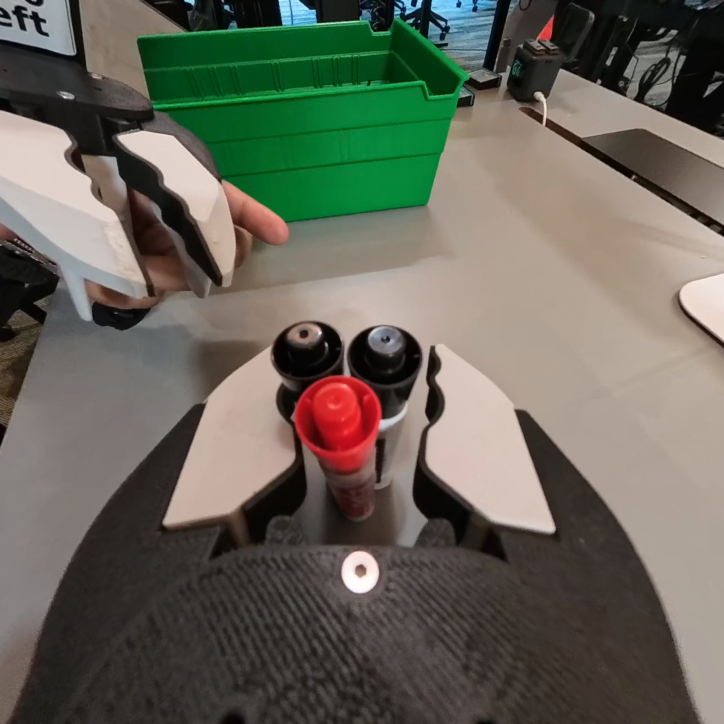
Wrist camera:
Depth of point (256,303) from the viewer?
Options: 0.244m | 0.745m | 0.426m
0.244m
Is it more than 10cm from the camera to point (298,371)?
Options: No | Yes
No
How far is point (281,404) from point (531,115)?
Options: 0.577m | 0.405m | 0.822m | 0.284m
0.577m
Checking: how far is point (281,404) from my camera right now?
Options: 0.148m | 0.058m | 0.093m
0.093m
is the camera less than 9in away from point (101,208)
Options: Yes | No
Yes
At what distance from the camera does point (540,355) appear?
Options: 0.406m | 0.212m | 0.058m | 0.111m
0.212m
